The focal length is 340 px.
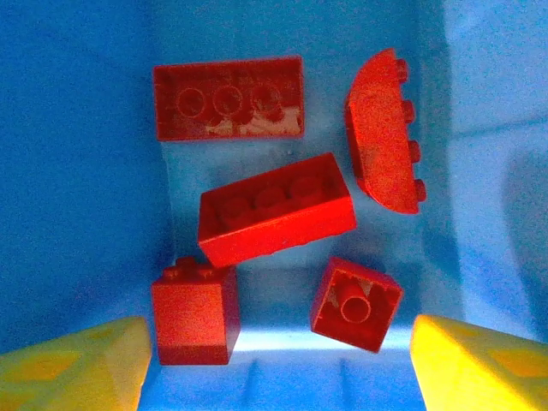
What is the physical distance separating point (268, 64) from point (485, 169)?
0.089m

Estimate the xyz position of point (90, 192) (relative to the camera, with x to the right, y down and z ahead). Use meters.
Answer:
(-0.062, -0.006, 0.111)

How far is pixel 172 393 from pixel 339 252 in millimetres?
99

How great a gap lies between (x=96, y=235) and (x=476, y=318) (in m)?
0.136

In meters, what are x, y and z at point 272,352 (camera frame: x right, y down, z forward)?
(-0.001, 0.074, 0.173)

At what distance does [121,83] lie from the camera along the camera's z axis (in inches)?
5.17

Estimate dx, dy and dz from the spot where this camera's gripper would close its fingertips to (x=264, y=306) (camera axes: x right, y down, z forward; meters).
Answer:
(-0.007, 0.015, 0.080)

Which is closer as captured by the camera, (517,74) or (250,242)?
(517,74)

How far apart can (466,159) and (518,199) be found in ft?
0.099

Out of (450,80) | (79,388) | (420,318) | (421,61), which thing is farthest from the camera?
(421,61)

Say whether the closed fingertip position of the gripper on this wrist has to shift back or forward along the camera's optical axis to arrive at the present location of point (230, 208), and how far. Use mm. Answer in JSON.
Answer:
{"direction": "forward", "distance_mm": 44}

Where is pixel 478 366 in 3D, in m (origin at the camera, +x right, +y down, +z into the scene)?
(0.039, 0.031, 0.064)

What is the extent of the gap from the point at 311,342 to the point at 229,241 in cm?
8.0

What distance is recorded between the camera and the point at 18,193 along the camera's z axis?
0.084 meters

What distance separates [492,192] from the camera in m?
0.106

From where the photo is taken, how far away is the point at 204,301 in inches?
5.67

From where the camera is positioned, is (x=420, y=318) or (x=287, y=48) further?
(x=287, y=48)

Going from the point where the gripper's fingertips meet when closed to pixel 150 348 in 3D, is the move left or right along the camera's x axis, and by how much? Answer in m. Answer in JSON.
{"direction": "left", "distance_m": 0.037}

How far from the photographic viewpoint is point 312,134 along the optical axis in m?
0.159

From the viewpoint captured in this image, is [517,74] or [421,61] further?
[421,61]

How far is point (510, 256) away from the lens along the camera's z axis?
0.099m

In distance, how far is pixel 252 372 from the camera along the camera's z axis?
0.159 metres

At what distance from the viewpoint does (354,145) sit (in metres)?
0.138

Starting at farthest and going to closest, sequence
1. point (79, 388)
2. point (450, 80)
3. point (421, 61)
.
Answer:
point (421, 61), point (450, 80), point (79, 388)

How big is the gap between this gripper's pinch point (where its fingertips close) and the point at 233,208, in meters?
0.059

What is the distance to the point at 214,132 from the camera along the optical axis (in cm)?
14.6

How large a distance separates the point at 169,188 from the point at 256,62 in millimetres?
75
